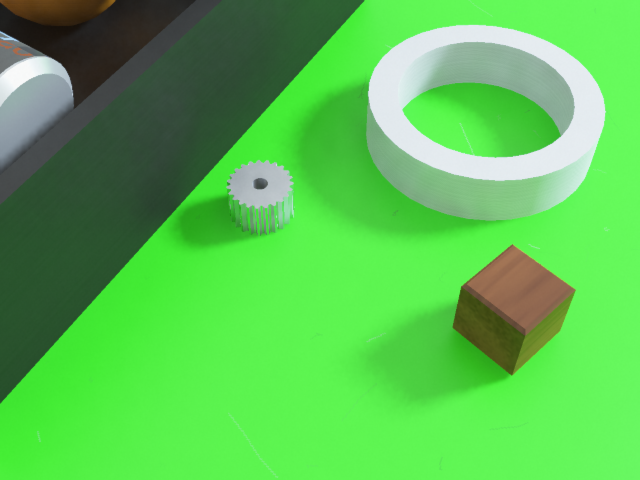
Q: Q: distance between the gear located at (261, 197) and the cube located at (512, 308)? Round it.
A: ~0.11 m
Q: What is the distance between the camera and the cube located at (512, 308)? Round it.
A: 0.29 m, roughly.
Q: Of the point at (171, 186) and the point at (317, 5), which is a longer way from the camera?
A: The point at (317, 5), I'd say.
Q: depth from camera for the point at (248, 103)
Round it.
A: It's 0.38 m away.
